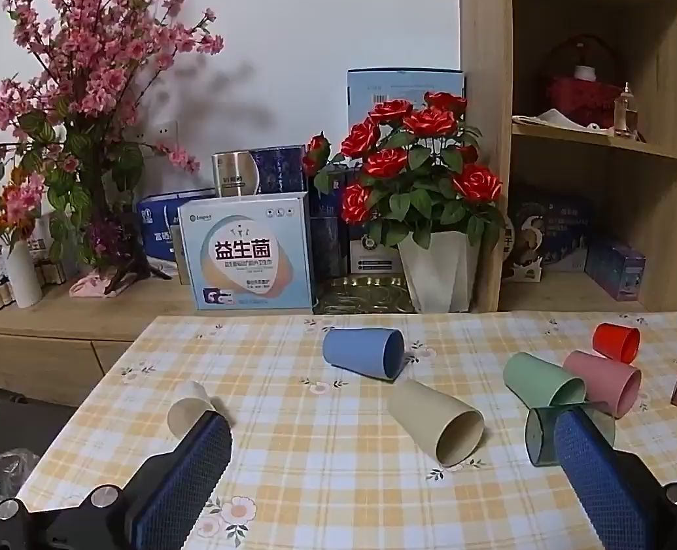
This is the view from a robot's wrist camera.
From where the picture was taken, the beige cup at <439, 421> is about 38.0cm away.
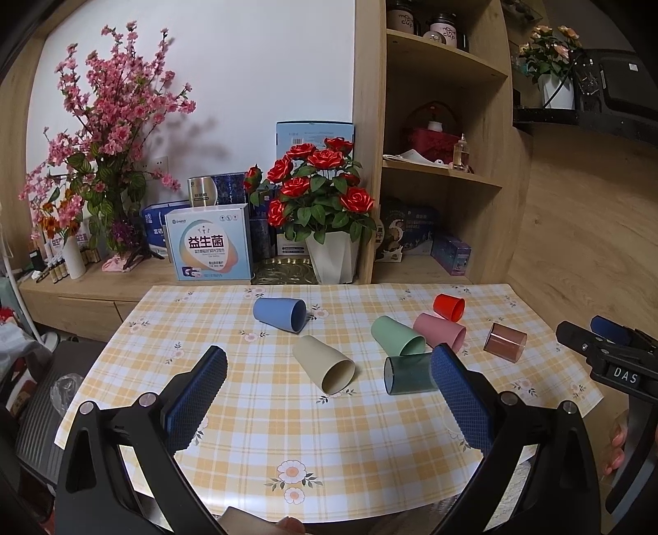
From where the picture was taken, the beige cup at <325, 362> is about 38.0cm away.
